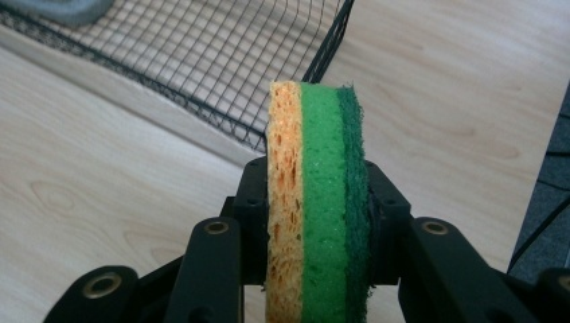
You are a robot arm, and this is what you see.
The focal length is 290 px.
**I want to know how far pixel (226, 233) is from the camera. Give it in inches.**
2.8 inches.

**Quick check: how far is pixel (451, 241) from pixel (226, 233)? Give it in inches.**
2.1 inches.

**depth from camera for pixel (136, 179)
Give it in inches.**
10.1 inches.

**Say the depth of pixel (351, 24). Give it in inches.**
11.4 inches.

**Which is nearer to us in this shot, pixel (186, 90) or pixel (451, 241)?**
Pixel (451, 241).

